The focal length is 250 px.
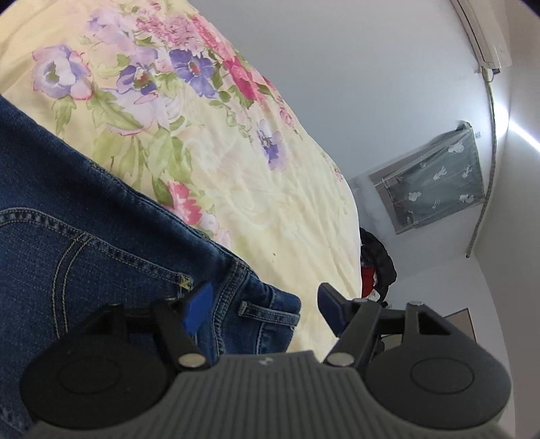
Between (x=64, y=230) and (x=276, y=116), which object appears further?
(x=276, y=116)

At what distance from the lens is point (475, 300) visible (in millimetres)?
1946

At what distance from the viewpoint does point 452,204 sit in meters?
1.911

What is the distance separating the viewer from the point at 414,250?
2.378 m

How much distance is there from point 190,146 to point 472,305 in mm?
2981

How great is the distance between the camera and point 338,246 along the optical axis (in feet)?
1.591

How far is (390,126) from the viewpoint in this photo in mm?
1557

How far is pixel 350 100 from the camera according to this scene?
1471 millimetres

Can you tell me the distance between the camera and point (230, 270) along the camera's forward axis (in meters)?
0.189

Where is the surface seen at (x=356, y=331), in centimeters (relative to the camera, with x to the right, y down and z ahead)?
(2.8, 3.3, 7.0)

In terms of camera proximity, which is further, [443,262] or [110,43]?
[443,262]

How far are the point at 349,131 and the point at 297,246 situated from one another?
1558mm

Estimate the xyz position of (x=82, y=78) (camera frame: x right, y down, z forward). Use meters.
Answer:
(-0.170, -0.134, 0.154)

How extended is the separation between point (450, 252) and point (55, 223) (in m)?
3.160

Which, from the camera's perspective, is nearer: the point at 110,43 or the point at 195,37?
the point at 110,43

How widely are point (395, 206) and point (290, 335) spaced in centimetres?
216.5

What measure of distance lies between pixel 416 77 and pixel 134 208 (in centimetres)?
185.6

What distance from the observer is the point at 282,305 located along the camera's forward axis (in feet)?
0.685

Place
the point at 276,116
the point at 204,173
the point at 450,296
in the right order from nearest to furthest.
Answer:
the point at 204,173
the point at 276,116
the point at 450,296

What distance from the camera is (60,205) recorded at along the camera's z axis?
0.118 metres

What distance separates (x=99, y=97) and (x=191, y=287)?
0.616ft

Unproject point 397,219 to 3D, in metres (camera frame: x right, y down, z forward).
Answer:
(1.212, -0.056, 2.138)

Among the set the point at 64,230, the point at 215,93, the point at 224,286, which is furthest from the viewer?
the point at 215,93
